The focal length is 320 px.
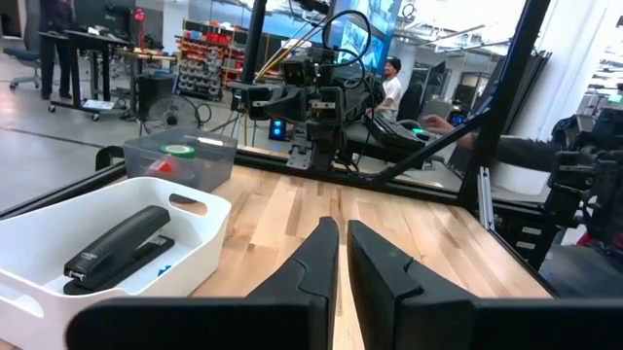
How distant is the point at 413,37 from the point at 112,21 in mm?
2973

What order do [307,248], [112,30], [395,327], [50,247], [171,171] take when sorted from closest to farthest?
[395,327] < [307,248] < [50,247] < [171,171] < [112,30]

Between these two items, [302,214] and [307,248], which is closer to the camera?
[307,248]

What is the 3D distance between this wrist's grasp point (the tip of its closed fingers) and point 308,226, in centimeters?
41.4

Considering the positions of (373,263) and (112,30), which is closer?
(373,263)

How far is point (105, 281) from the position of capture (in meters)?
0.31

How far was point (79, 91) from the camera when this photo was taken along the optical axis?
9.808ft

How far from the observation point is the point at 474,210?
2.446 ft

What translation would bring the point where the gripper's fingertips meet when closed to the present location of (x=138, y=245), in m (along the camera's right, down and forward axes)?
(-0.202, 0.055, 0.233)

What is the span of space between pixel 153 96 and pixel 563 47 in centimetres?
384.5

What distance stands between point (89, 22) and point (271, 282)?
3.54 meters

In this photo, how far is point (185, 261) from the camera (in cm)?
28.8

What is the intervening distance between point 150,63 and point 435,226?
3.54 meters

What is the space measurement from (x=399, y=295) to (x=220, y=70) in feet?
12.29

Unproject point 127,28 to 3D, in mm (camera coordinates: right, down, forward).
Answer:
(-1718, -1375, 2861)

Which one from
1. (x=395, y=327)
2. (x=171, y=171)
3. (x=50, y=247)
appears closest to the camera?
(x=395, y=327)

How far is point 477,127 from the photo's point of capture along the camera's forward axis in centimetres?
72.9

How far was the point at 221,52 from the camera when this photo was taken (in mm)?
3472

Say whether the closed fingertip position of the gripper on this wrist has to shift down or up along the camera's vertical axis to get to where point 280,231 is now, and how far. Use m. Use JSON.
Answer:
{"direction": "down", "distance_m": 0.064}

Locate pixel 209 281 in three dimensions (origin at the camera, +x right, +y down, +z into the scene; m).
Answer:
(-0.118, 0.117, 0.356)

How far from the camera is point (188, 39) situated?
11.286 ft

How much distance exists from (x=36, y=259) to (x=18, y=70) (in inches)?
185.69

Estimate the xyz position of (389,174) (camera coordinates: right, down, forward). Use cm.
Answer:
(17.7, -0.9, 73.8)

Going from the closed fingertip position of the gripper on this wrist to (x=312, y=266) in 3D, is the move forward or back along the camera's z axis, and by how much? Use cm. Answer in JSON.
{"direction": "back", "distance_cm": 3.9}

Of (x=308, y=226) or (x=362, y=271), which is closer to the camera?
(x=362, y=271)

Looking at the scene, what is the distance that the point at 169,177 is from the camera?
50.8cm

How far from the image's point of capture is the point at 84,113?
10.270 feet
